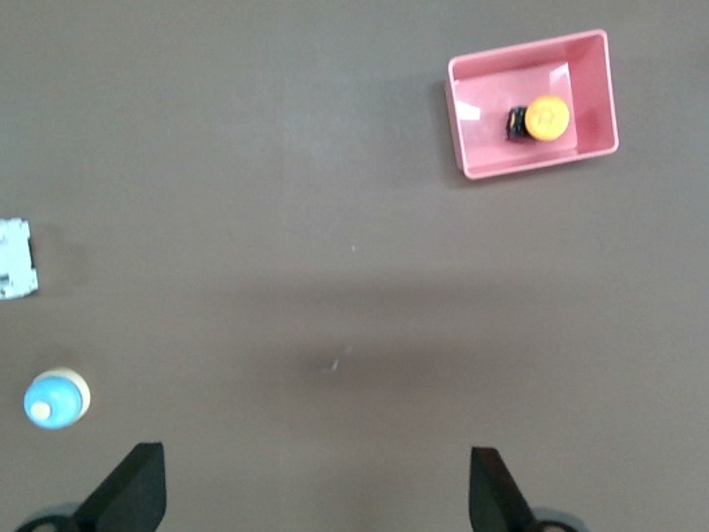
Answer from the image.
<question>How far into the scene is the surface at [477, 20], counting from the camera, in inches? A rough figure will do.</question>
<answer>around 21 in</answer>
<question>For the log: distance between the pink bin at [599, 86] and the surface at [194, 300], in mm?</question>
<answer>around 464 mm</answer>
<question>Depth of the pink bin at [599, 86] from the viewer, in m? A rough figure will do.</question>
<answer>around 0.48 m</answer>
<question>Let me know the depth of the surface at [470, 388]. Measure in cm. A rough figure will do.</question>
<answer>around 59 cm</answer>
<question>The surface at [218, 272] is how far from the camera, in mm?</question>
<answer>around 569 mm</answer>
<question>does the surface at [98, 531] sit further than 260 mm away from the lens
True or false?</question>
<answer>false</answer>
